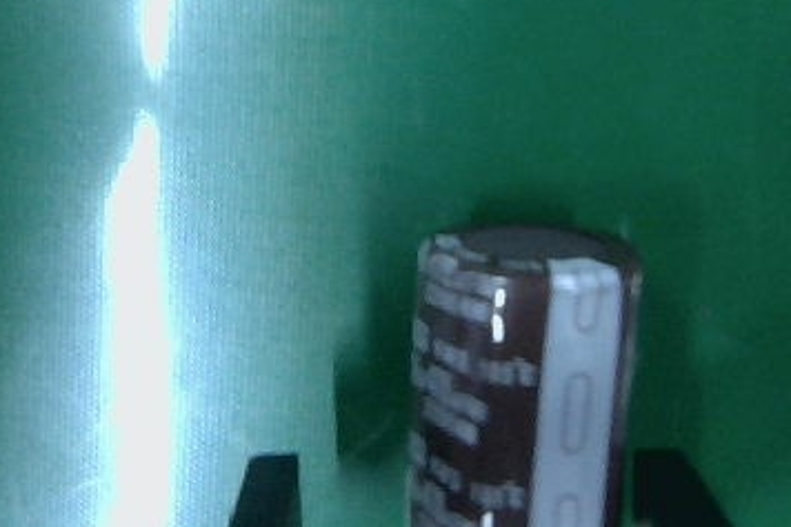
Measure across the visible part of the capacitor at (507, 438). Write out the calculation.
True size ~ 2.9 cm
Edge pixels: (413, 431), (624, 447)
Apparent size = sqrt((624 - 413)**2 + (447 - 431)**2) = 212 px
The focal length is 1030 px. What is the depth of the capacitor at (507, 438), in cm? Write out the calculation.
Distance = focal length * true size / apparent size = 1030 * 2.9 / 212 = 14.1 cm
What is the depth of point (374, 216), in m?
0.157
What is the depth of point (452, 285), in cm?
13.7
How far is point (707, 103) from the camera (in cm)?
14.7
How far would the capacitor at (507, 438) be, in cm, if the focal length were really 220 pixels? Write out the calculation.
Distance = focal length * true size / apparent size = 220 * 2.9 / 212 = 3.0 cm
